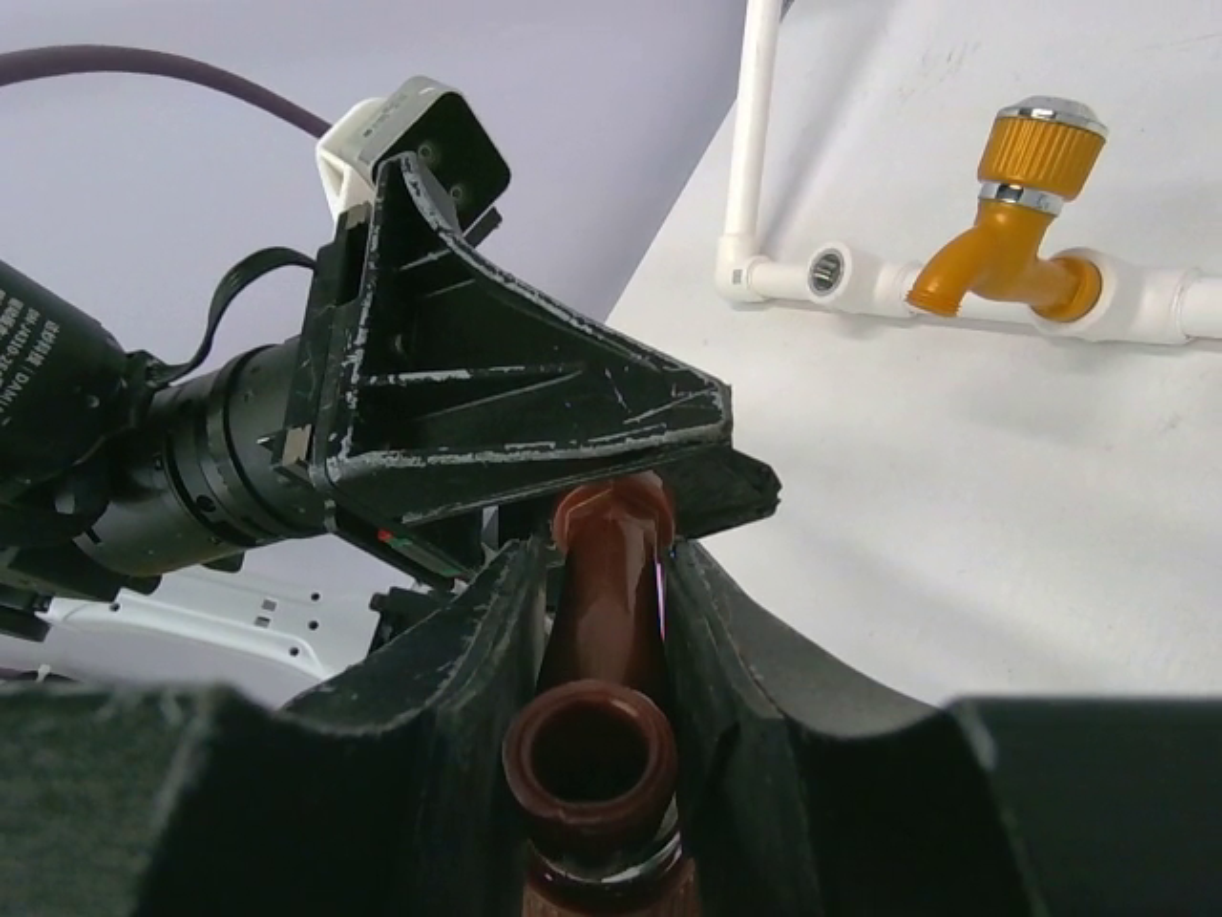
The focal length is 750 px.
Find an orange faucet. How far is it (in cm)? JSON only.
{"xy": [1045, 142], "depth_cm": 26.2}
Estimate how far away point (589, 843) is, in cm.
8.8
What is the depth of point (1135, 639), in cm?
29.6
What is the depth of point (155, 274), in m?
0.637
